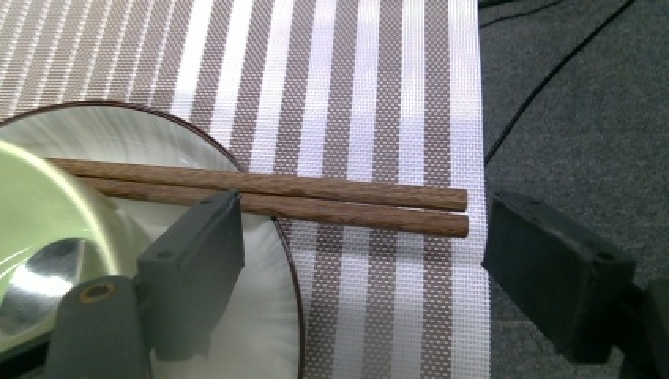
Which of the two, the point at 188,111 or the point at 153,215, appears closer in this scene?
the point at 153,215

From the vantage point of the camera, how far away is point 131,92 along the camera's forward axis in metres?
0.18

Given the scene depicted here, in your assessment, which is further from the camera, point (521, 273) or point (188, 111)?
point (188, 111)

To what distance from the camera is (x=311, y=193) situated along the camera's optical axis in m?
0.12

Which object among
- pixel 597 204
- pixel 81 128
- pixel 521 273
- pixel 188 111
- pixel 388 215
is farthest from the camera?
pixel 597 204

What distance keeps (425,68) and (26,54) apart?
0.21 meters

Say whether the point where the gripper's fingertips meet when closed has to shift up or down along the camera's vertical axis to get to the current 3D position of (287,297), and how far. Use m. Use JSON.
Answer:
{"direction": "down", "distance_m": 0.031}

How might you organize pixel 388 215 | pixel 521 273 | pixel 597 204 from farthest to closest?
pixel 597 204
pixel 388 215
pixel 521 273

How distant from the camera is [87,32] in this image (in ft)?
0.62

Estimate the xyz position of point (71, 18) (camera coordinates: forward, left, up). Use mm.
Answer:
(191, 147, 95)

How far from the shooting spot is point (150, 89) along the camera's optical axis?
175mm

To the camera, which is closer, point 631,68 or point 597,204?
point 597,204

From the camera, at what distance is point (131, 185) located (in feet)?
0.42

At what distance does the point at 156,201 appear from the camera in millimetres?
129

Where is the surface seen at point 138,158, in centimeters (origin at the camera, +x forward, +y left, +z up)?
(14.4, 8.3, 1.2)

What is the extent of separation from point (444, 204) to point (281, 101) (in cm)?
9.4

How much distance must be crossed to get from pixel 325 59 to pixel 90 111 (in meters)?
0.10

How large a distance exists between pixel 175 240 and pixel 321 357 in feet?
0.30

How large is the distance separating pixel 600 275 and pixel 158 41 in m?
0.21

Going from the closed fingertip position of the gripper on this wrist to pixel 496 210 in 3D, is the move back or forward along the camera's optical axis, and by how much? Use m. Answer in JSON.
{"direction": "back", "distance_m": 0.024}

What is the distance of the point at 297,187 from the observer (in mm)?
118

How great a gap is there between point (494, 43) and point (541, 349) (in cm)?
72.1

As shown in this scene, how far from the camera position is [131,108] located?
0.437 ft

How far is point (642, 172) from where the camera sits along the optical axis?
0.76 m

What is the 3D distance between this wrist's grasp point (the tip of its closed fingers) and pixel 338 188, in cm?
1.1

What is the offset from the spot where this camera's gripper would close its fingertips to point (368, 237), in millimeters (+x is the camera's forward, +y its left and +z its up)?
(34, -6, -15)

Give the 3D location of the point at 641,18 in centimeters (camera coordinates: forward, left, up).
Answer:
(84.4, -76.1, 41.9)
